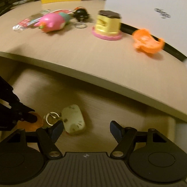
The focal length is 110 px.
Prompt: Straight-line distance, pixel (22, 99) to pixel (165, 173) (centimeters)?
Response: 27.7 cm.

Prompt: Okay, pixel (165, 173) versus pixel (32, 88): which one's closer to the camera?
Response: Pixel (165, 173).

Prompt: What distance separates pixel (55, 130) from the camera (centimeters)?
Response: 9.4 cm.

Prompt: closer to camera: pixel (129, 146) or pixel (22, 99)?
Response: Pixel (129, 146).

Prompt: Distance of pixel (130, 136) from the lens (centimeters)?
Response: 7.8 cm.

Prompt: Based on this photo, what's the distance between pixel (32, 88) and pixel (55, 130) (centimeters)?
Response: 18.7 cm.

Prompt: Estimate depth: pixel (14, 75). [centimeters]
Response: 24.3 cm.

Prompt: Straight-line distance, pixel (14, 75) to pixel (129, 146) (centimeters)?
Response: 31.9 cm.

